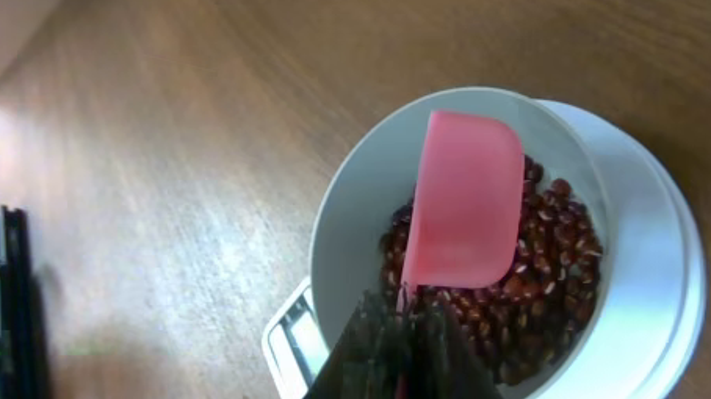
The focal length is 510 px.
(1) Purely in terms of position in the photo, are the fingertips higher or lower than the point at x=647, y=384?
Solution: higher
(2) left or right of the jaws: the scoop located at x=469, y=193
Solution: right
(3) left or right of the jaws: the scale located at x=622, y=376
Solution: right
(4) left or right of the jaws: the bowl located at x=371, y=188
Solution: left
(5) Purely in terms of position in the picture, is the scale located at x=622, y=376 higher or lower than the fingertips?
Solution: lower
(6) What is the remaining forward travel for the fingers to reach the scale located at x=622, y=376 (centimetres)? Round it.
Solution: 6 cm
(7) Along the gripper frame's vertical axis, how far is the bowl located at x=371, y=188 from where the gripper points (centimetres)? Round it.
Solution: down: 4 cm
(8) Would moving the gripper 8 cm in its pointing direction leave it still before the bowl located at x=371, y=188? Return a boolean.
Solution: true
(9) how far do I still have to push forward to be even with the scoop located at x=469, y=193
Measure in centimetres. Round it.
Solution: 2 cm
